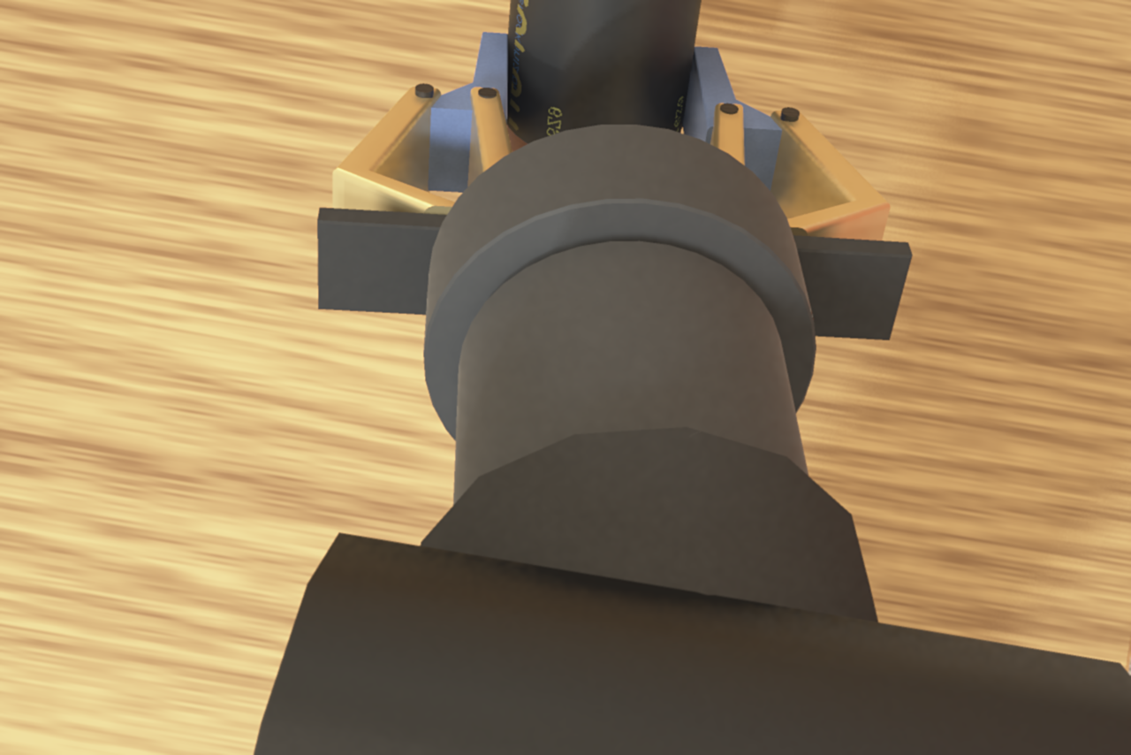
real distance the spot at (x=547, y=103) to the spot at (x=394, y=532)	23.2 cm
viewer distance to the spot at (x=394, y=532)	59.7 cm
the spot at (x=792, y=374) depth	33.8 cm
